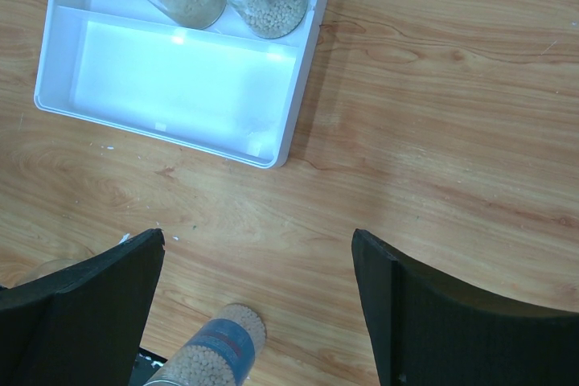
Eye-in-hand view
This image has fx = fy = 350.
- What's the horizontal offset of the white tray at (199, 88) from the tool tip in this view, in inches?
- Left: 2.6 in
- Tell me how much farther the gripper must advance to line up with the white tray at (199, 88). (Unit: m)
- 0.222 m
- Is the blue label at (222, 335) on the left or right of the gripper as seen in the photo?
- Left
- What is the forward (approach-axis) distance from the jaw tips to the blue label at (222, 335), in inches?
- 0.5 in
